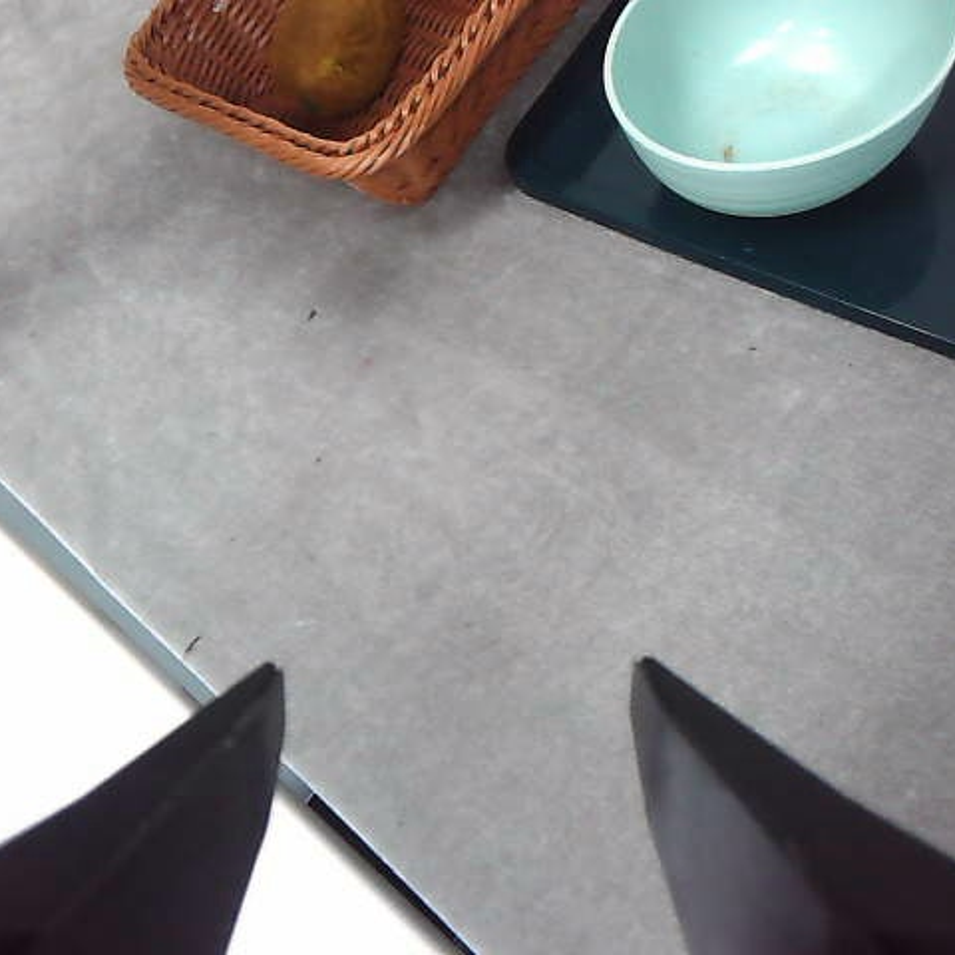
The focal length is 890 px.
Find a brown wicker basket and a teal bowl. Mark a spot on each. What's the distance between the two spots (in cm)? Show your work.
Brown wicker basket: pixel (195, 60), depth ≈ 46.8 cm
Teal bowl: pixel (766, 108), depth ≈ 36.9 cm
Gap in the image plane ≈ 27.0 cm
Depth gap = 46.8 - 36.9 = 9.9 cm
Straight-line distance = sqrt(gap in the image plane^2 + depth gap^2) = sqrt(27.0^2 + 9.9^2) = 28.8 cm
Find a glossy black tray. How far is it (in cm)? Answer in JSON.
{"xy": [948, 253], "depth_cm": 32.0}
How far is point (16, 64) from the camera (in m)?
0.598
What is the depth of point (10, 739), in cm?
37.6
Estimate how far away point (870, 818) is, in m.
0.081
